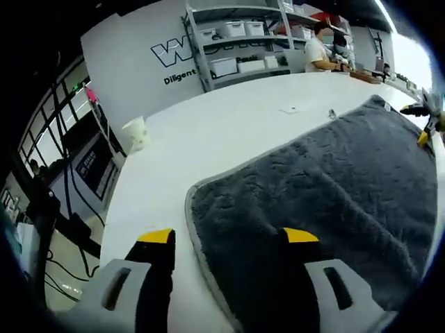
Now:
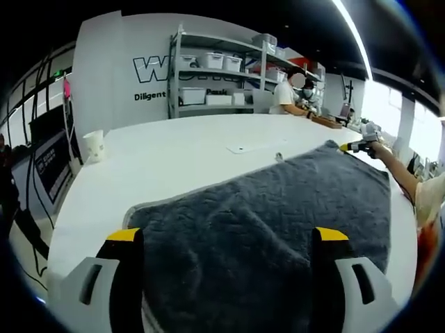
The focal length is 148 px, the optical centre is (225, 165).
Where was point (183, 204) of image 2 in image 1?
[250, 172]
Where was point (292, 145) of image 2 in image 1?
[339, 102]
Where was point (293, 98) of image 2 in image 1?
[325, 54]
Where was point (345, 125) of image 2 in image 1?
[383, 80]
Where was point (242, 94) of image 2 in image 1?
[273, 57]
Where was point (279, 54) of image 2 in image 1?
[298, 12]
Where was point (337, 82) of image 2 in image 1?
[364, 35]
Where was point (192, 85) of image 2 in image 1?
[221, 57]
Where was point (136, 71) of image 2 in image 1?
[158, 57]
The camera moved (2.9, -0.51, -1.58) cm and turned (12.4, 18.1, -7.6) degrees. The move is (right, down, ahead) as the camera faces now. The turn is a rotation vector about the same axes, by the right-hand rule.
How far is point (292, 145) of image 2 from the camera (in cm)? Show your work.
Match in image 1: (339, 102)
Lens distortion: too large to triangulate
Estimated depth ≈ 48.4 cm
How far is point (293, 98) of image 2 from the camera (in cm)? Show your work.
Match in image 1: (325, 54)
Lens distortion: too large to triangulate
Estimated depth ≈ 142.3 cm
